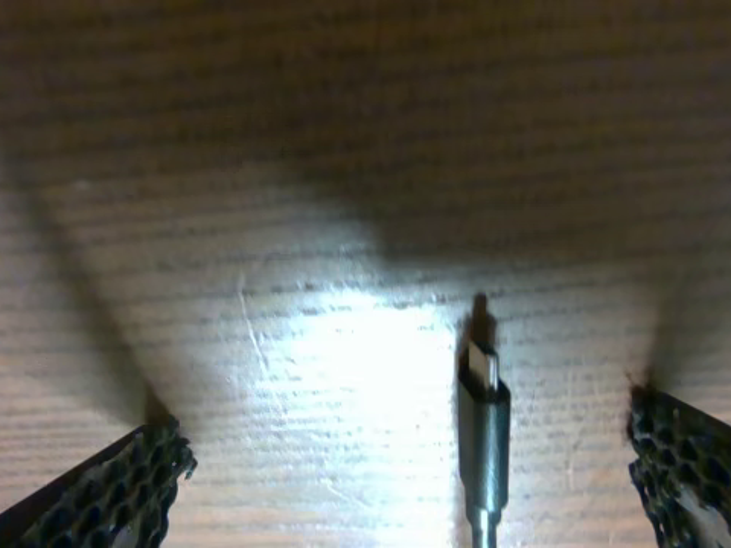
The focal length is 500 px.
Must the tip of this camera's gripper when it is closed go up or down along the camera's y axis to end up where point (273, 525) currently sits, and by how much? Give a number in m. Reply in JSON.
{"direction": "down", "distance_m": 0.022}

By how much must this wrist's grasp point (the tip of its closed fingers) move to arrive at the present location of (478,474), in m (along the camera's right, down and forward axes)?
(0.018, 0.003, -0.004)

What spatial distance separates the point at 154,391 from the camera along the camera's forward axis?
9.1cm

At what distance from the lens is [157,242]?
0.08 meters

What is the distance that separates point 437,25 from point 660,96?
1.23 inches

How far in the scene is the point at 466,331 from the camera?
0.08m

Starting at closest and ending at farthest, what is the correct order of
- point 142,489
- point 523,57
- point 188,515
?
1. point 523,57
2. point 142,489
3. point 188,515

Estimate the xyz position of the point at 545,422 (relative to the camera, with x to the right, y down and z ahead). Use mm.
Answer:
(35, 29, 95)

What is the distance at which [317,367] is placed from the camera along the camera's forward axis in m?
0.09

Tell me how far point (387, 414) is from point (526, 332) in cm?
3.0

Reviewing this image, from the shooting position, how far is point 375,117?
0.07m

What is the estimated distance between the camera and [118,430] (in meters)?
0.10

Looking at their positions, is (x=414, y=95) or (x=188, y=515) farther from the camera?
(x=188, y=515)

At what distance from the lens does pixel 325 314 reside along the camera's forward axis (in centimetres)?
8.2

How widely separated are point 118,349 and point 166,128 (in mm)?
41

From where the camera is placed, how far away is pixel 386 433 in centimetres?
9.6

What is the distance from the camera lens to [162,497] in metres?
0.09

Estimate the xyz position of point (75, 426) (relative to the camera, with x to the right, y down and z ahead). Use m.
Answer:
(-0.055, 0.029, 0.096)

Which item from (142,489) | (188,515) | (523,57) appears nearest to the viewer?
(523,57)

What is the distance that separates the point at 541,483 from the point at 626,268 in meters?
0.05

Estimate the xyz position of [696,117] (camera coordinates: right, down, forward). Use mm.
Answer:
(45, -21, 65)

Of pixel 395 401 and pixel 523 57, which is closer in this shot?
pixel 523 57

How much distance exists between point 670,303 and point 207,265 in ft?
0.25

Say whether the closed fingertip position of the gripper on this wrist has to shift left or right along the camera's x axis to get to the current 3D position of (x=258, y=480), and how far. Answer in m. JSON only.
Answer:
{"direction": "left", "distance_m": 0.026}

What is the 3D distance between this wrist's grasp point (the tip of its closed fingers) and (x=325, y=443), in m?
0.01

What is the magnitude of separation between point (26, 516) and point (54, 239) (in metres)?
0.04

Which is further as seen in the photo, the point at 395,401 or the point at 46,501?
the point at 395,401
